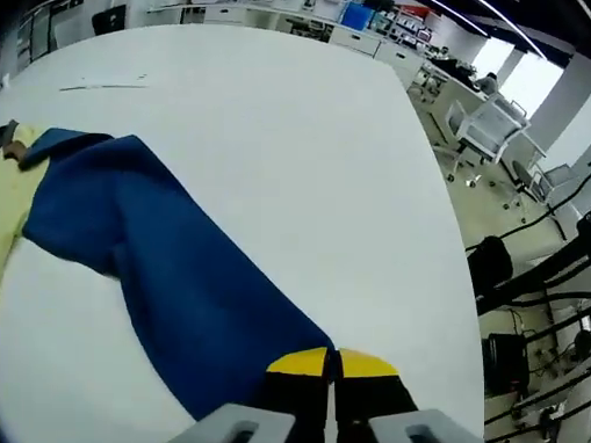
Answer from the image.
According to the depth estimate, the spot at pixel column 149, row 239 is 144 mm from the camera.
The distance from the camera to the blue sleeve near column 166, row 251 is 143 mm.
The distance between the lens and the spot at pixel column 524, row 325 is 1108 mm.
